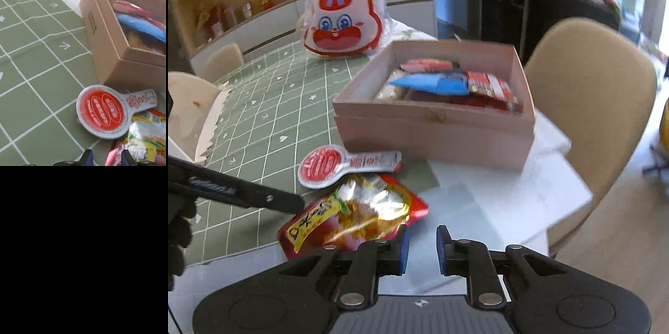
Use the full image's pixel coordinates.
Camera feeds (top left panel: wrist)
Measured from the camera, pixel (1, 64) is 194 mm away.
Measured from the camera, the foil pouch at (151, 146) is 172 mm away.
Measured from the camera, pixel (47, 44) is 234 mm away.
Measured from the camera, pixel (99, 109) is 182 mm away.
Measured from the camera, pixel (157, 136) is 184 mm away.
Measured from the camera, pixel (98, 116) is 177 mm away.
